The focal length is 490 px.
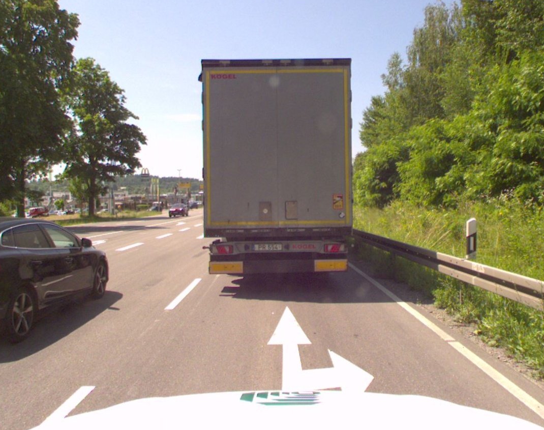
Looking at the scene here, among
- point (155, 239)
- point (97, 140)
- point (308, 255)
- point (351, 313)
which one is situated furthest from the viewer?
point (97, 140)

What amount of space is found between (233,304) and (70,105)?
54.5 meters

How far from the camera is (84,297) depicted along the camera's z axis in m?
7.55

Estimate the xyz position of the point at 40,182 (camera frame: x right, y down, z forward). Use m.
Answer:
(-26.75, -3.71, 56.94)

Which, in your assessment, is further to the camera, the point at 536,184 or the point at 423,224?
the point at 423,224

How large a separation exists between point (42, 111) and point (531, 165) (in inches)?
1175

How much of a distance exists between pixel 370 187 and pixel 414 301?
23.0 m

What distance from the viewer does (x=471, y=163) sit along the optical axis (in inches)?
740

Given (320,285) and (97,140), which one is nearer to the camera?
(320,285)

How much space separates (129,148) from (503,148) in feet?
151

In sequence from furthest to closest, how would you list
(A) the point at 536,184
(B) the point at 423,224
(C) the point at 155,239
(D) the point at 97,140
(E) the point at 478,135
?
(D) the point at 97,140
(C) the point at 155,239
(B) the point at 423,224
(E) the point at 478,135
(A) the point at 536,184

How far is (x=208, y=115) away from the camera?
842 centimetres

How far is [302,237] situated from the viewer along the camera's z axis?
11.0 m

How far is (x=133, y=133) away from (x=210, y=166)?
48940 mm

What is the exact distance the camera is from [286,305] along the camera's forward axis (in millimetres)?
7686

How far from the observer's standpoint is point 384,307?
7279 millimetres

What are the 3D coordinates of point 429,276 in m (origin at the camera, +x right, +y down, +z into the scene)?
(2.84, 1.10, 8.93)

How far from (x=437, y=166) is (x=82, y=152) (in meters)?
43.4

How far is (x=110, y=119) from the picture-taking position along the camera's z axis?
5354 cm

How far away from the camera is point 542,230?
453 inches

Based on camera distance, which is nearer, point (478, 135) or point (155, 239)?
point (478, 135)

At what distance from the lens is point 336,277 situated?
10.3m

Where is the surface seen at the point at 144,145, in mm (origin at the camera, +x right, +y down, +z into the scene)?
(-14730, -7930, 56573)
